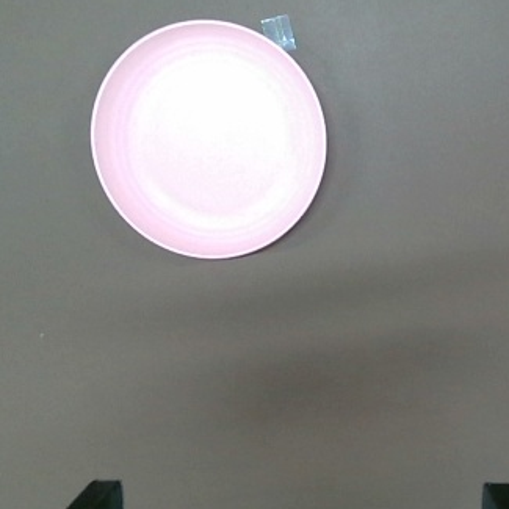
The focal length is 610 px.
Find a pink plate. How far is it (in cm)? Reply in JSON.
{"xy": [207, 122], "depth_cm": 52.0}
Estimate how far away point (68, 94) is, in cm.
51.7
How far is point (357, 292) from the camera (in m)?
0.559
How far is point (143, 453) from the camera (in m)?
0.584
